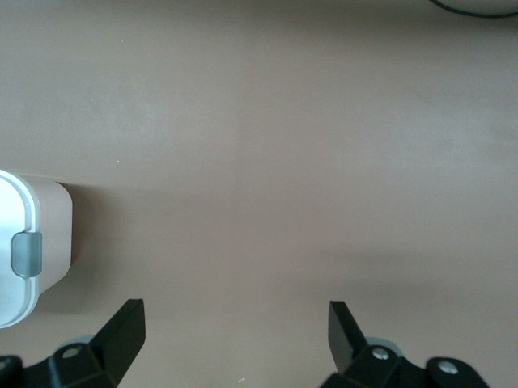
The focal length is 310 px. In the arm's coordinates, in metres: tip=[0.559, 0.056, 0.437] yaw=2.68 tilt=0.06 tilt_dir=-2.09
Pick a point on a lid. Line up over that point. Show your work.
Lid: pixel (20, 236)
Spot straight below the gripper: (252, 213)
Error right in the picture ≈ -0.328 m
Error up in the picture ≈ -0.011 m
Picture right, in the arm's axes = (cos(yaw), sin(yaw)) = (cos(2.68), sin(2.68)) = (-0.895, 0.445)
Picture up, in the arm's axes = (-sin(yaw), cos(yaw)) = (-0.445, -0.895)
Move = error right * picture right + error up * picture up = -0.328 * (-0.895, 0.445) + (-0.011) * (-0.445, -0.895) = (0.298, -0.136) m
New position = tip + move = (0.559, 0.056) + (0.298, -0.136) = (0.857, -0.080) m
Distance to move = sqrt(0.298^2 + (-0.136)^2) = 0.328 m
Already lined up (within 0.02 m)? 0.328 >= 0.02, so no
